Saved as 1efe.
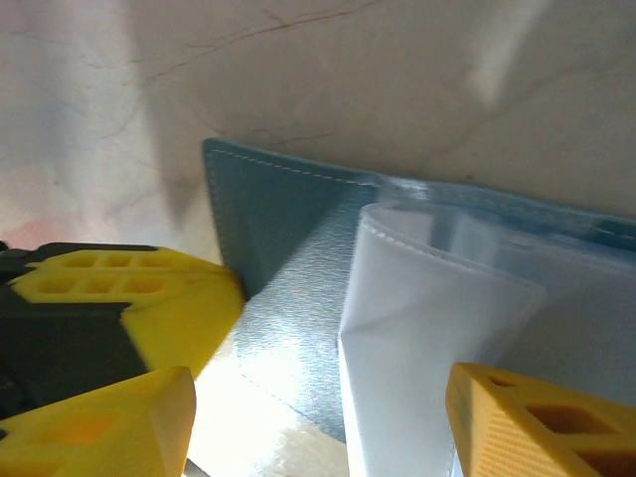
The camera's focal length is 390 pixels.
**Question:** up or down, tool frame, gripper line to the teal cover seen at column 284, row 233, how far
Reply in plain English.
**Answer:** In the gripper's frame, the teal cover seen at column 284, row 233 sits relative to its pointing line, up or down, at 0.020 m up.

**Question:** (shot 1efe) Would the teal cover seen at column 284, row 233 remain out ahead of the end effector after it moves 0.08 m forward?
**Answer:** No

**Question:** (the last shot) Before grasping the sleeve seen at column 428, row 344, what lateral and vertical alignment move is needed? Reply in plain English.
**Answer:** In the wrist camera view, aligning the jaws with the sleeve seen at column 428, row 344 takes a move of 0.028 m right and 0.004 m up.

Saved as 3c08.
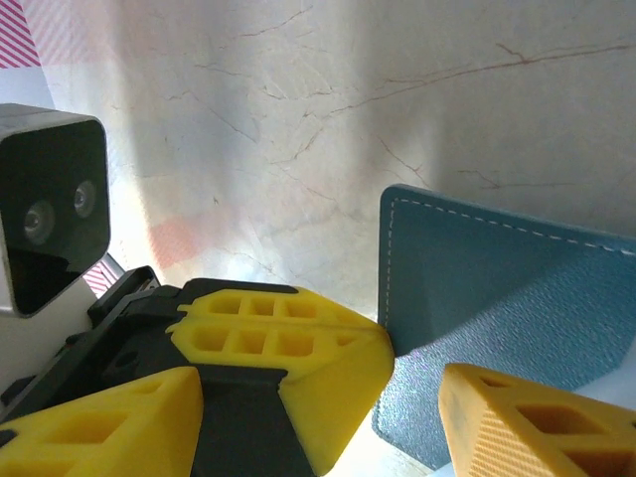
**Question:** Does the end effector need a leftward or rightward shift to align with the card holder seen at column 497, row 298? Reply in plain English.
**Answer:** To center on the card holder seen at column 497, row 298, the arm must translate right.

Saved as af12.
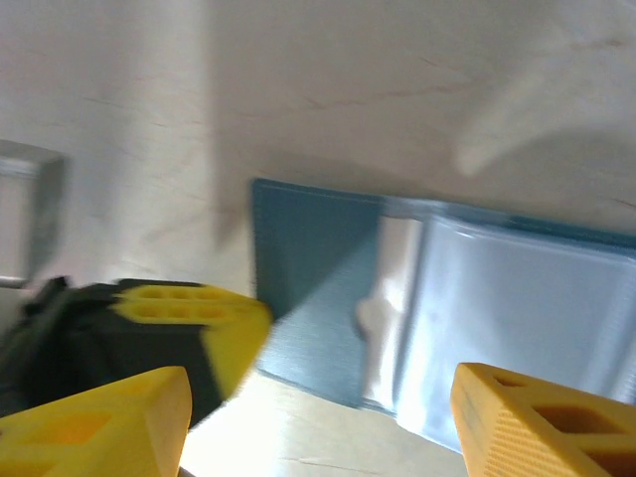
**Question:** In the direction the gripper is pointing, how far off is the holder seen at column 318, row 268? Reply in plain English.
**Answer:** Projected onto the approach axis, the distance from the fingertips to the holder seen at column 318, row 268 comes to 0.084 m.

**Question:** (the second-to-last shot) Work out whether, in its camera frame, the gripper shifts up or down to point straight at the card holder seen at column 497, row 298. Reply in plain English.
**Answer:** Pointing the TCP at the card holder seen at column 497, row 298 means moving it in the image up.

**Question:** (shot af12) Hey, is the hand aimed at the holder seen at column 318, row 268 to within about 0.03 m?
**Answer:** Yes

